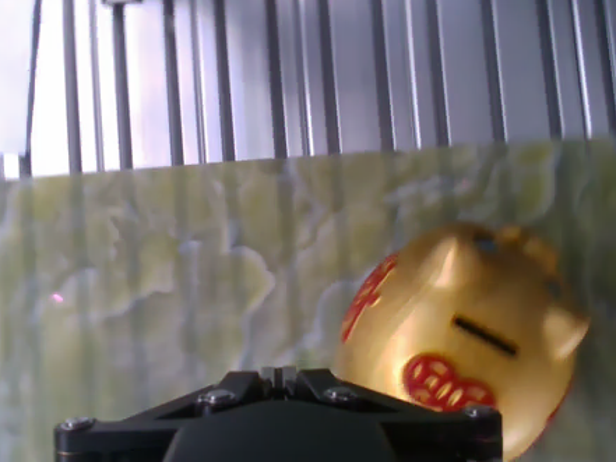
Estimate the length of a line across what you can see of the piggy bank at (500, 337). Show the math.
True span ≈ 12.1 cm
Endpoints: (371, 273), (571, 372)
Span in pixels = √((571 − 371)² + (372 − 273)²) = 223 px
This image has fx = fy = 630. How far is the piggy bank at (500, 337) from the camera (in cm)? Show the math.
Depth = focal length × true span / span in pixels = 630 × 12.1 / 223 = 34.2 cm
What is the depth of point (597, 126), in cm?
44.6
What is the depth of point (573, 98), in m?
0.45
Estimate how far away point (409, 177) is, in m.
0.46
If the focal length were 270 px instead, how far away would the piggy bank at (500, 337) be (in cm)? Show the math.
Depth = focal length × true span / span in pixels = 270 × 12.1 / 223 = 14.7 cm
